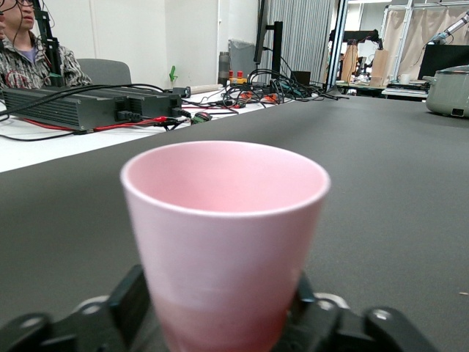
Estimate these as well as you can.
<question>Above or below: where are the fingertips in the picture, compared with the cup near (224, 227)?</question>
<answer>below</answer>
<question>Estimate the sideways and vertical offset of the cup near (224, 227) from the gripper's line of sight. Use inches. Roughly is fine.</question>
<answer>right 0 inches / up 2 inches</answer>
